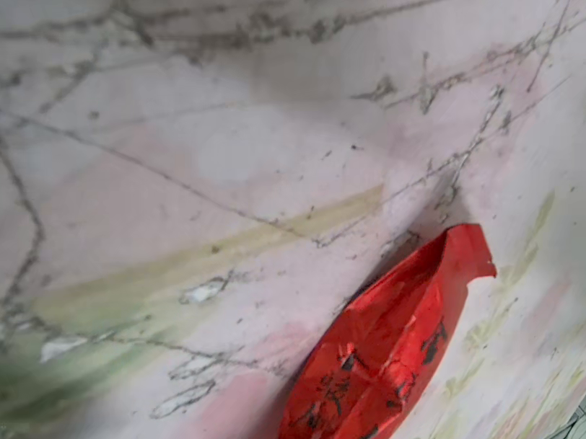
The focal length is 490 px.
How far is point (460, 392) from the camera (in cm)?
26.9
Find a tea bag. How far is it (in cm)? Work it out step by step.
Location: (376, 375)
Endpoints: (319, 340), (411, 409)
Apparent size = sqrt((411 - 319)^2 + (409 - 340)^2) = 115 px
Physical size: about 3.5 cm
Distance from the camera = focal length * physical size / apparent size = 490 * 3.5 / 115 = 14.9 cm
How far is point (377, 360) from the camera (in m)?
0.140
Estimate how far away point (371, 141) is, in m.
0.117
